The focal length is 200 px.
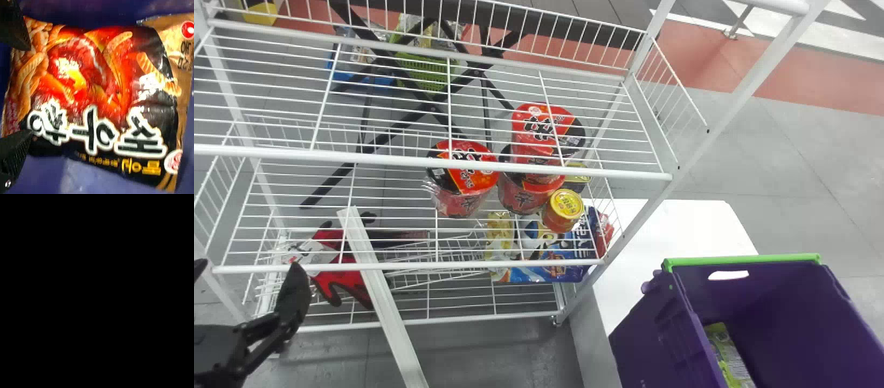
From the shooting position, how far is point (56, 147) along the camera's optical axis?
0.203m

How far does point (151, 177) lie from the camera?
0.185 meters

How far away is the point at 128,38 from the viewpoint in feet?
0.603

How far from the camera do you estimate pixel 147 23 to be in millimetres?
185

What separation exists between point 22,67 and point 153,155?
161mm

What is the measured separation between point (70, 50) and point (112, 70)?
0.161 ft

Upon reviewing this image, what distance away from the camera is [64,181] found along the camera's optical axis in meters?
0.234

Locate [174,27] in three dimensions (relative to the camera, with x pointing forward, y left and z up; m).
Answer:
(0.172, -0.071, 0.063)

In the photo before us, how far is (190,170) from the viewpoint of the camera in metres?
0.200

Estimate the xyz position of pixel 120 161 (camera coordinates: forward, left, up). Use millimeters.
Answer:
(189, -22, -62)

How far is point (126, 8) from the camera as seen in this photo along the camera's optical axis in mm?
179

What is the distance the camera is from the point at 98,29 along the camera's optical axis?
196 millimetres

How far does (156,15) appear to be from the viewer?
0.181 m

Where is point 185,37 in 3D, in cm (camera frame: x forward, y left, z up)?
(17.0, -8.0, 5.4)

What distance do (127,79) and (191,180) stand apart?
123 mm

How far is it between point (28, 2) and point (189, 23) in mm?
159

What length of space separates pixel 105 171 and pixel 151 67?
129mm

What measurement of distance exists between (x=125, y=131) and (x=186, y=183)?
8.8cm
